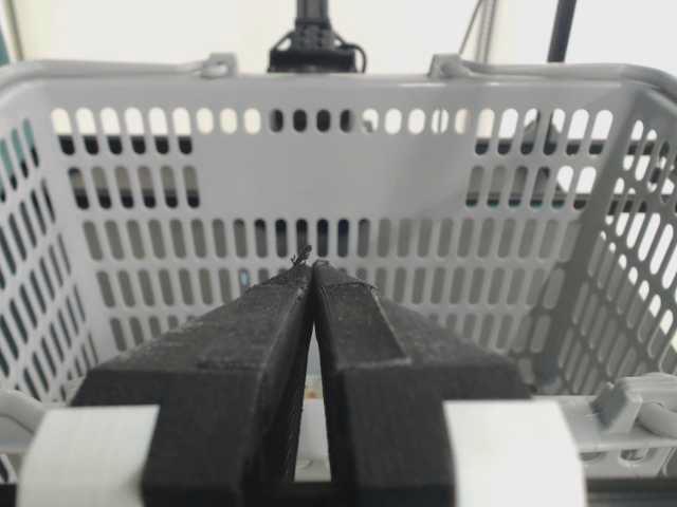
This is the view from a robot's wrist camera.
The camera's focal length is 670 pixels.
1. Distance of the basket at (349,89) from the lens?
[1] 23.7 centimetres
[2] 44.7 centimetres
[2] 44.7 centimetres
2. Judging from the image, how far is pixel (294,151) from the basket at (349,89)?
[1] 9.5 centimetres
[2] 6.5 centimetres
[2] 6.5 centimetres
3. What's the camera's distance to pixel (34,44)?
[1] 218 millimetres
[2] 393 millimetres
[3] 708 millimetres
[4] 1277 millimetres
[4] 1277 millimetres
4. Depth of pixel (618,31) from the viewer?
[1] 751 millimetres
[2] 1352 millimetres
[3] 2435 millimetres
[2] 1352 millimetres
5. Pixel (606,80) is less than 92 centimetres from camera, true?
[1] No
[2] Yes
[2] Yes
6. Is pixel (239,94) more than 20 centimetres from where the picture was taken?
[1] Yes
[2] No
[1] Yes
